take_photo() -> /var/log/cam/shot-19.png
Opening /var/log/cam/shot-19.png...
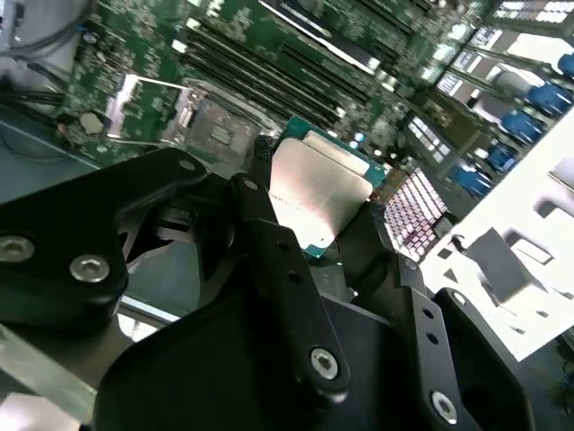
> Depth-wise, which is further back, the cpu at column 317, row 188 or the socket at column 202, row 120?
socket
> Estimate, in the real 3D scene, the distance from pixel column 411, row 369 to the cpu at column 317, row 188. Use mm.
85
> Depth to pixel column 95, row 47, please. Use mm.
305
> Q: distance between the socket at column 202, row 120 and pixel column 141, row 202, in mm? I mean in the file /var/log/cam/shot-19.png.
266
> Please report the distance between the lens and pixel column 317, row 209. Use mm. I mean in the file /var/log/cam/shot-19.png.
150
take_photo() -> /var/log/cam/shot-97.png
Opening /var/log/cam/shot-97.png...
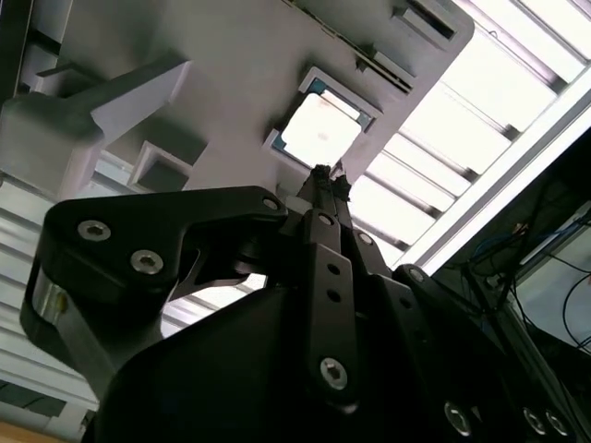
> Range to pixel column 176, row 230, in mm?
87
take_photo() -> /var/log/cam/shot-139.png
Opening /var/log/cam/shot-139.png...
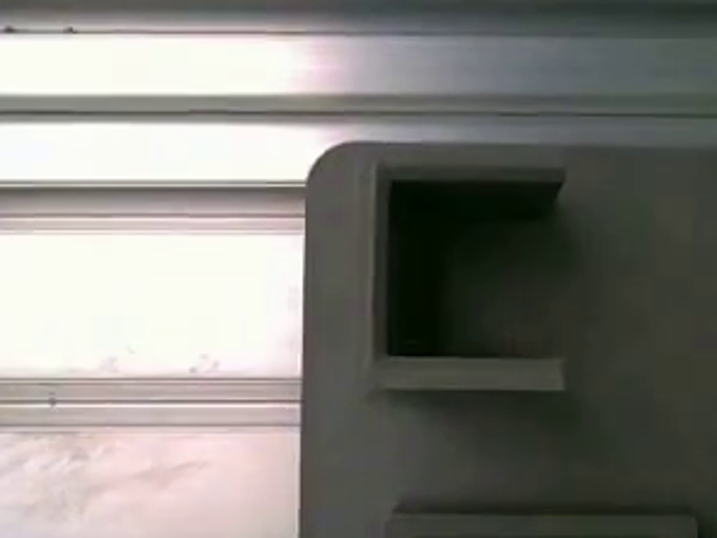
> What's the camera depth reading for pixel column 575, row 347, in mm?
185
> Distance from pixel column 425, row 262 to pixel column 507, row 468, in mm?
43
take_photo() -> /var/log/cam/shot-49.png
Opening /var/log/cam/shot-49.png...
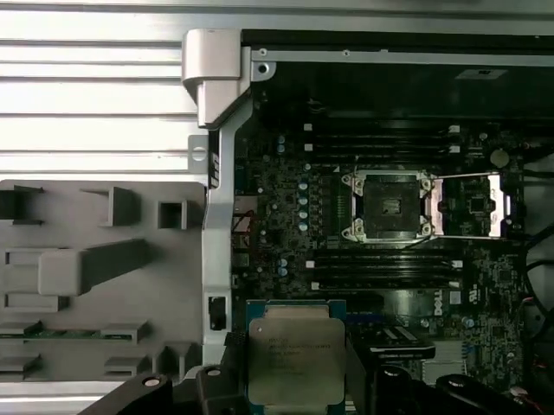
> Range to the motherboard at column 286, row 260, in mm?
341
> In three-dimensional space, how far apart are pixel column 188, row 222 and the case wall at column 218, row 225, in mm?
142
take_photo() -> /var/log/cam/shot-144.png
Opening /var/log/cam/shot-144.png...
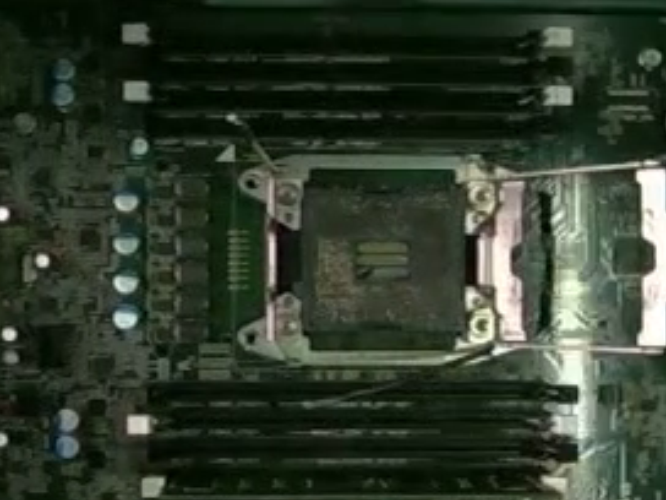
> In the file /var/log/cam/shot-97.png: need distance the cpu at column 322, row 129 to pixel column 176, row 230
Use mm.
176
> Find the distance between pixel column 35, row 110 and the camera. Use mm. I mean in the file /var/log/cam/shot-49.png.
367
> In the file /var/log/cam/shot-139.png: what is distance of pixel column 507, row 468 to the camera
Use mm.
184
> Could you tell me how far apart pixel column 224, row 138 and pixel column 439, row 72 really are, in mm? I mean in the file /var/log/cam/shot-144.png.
82
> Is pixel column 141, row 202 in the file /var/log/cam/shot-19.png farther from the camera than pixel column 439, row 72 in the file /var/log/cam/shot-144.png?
nope
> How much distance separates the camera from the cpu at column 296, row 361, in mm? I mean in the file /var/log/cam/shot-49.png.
149
